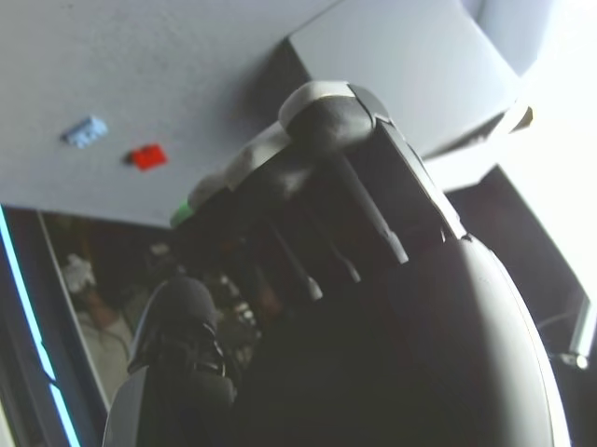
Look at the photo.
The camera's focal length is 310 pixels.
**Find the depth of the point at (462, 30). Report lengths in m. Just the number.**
0.256

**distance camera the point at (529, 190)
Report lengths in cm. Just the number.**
54.8

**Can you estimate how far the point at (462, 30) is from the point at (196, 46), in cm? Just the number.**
22.6

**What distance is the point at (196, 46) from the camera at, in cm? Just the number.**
26.1

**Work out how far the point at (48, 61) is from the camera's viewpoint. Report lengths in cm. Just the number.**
21.6

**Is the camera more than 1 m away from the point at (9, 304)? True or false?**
False.

